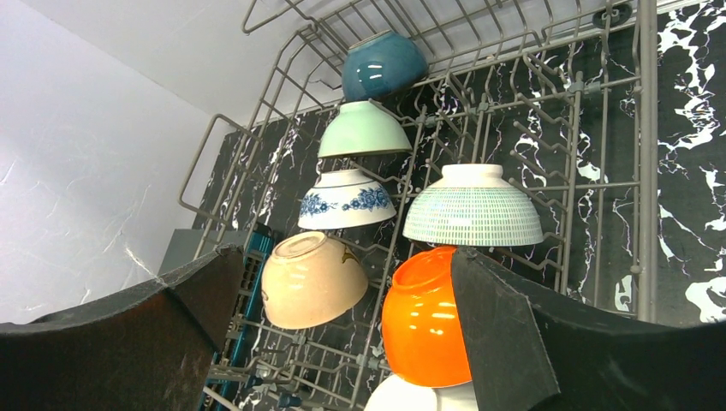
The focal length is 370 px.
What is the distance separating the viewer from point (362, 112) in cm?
44.3

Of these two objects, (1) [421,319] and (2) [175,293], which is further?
(1) [421,319]

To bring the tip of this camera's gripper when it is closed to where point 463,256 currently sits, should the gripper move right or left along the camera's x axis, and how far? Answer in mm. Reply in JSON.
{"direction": "right", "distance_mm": 43}

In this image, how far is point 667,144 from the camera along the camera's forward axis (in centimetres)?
33.0

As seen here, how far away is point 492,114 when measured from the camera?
44.0 cm

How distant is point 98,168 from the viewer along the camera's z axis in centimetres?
71.9

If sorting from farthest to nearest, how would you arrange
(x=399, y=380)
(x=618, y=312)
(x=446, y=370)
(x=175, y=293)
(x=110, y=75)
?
1. (x=110, y=75)
2. (x=618, y=312)
3. (x=399, y=380)
4. (x=446, y=370)
5. (x=175, y=293)

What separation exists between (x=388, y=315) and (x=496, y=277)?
0.583 feet

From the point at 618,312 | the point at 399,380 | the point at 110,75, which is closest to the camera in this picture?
the point at 399,380

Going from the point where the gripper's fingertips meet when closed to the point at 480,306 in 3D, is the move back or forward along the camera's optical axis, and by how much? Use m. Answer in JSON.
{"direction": "back", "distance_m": 0.037}

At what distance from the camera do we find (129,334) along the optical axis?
76 mm

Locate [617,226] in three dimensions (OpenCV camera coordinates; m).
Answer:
(0.228, 0.015, 0.330)

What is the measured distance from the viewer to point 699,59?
33.9cm

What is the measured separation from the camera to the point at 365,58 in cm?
47.1

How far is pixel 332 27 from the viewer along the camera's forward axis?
1.755 feet

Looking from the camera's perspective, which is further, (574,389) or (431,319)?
(431,319)

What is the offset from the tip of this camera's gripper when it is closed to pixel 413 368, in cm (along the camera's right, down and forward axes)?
(4.1, 8.8, 9.6)

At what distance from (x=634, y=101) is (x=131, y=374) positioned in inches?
17.43

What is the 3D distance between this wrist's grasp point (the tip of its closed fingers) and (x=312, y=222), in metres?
0.26

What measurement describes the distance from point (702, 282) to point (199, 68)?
79.0 cm

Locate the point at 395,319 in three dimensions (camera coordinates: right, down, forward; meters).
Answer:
(0.022, 0.078, 0.261)

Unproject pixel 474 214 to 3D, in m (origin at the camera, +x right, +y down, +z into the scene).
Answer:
(0.079, 0.004, 0.265)

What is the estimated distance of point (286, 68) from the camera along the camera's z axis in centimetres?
58.2

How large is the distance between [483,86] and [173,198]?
0.69 metres

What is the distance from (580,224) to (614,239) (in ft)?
0.10

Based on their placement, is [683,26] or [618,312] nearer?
[618,312]

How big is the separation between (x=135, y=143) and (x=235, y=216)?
0.887 feet
